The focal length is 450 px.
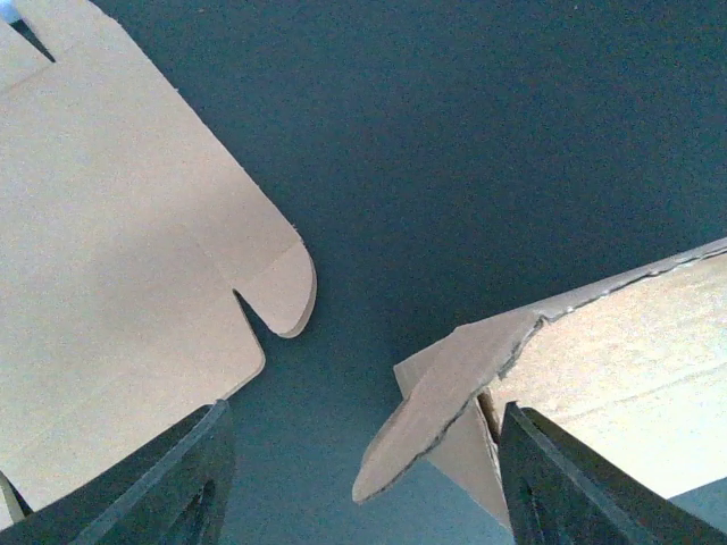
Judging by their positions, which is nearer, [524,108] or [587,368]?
[587,368]

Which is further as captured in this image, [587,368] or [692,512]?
[692,512]

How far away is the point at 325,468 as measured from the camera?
0.285m

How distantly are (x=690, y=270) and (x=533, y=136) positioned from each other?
0.253 metres

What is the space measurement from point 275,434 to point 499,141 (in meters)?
0.275

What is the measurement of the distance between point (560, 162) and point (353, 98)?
17.3cm

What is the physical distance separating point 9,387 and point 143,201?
0.494 ft

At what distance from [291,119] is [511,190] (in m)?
0.182

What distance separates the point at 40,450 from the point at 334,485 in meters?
0.187

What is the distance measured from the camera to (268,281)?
1.012ft

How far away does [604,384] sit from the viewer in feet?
0.397

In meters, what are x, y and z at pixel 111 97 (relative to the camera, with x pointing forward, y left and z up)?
(0.346, 0.199, 0.141)

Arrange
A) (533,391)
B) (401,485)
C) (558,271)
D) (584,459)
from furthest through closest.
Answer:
(558,271), (401,485), (533,391), (584,459)

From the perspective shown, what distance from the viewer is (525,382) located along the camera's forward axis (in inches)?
4.81

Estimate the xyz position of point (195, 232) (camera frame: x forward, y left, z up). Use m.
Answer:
(0.319, 0.121, 0.031)

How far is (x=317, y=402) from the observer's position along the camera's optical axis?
0.296 m

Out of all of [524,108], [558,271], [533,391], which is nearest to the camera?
[533,391]

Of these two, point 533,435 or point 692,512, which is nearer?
point 533,435

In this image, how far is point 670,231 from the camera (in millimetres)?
336

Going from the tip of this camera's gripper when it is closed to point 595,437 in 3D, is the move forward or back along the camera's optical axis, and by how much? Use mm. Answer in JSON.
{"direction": "forward", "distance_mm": 23}

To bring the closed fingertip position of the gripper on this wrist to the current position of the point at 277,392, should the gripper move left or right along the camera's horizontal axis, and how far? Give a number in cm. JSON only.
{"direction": "left", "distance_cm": 5.8}

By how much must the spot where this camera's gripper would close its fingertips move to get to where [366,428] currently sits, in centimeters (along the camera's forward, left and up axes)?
(19.6, -0.1, -6.7)

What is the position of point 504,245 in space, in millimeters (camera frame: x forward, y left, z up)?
(330, -104, 22)

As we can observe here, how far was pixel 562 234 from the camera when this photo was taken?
0.333m

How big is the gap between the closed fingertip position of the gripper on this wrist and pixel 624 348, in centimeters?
7.9

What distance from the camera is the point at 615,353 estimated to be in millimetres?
123

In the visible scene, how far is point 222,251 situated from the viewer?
31.6cm
